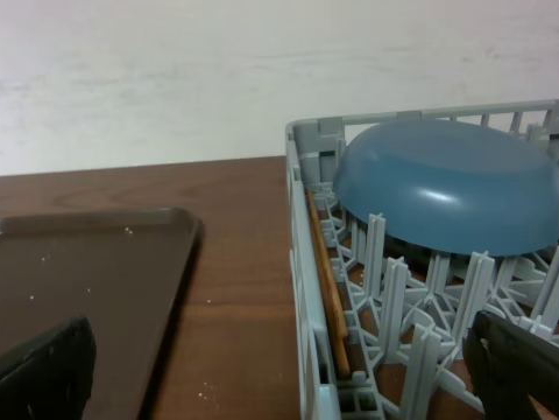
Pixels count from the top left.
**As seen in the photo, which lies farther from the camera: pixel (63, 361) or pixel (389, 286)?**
pixel (389, 286)

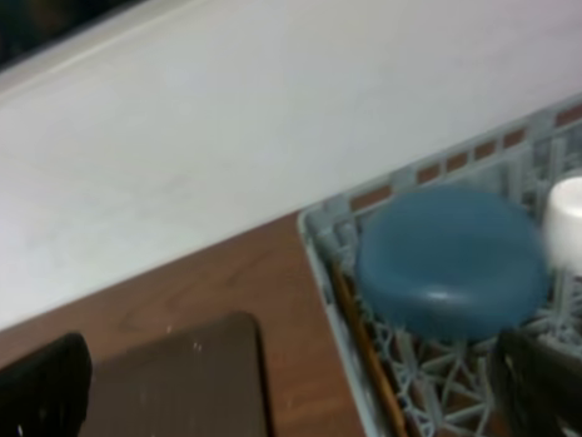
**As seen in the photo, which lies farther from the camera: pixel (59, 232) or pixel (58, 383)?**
pixel (59, 232)

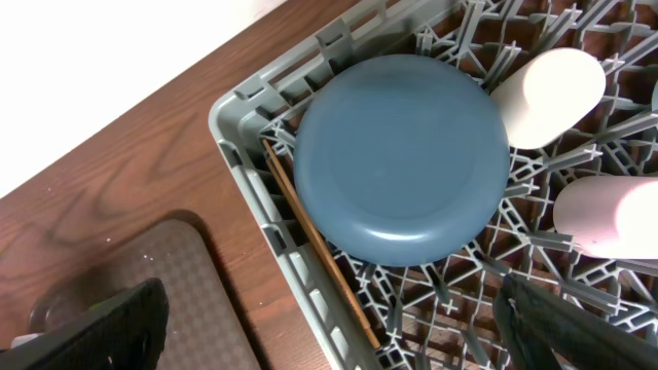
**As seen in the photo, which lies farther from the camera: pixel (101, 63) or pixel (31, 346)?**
pixel (101, 63)

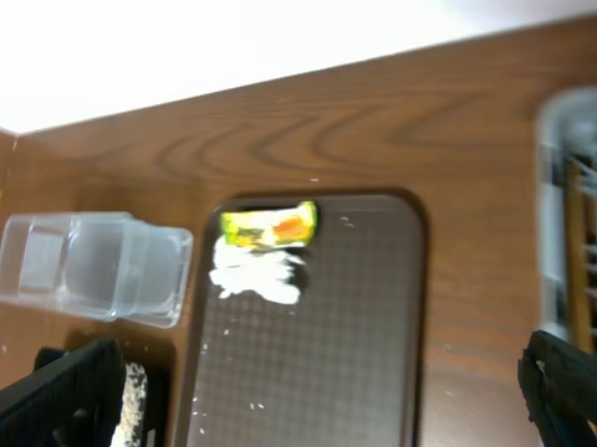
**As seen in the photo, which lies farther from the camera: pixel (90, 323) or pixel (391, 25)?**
pixel (90, 323)

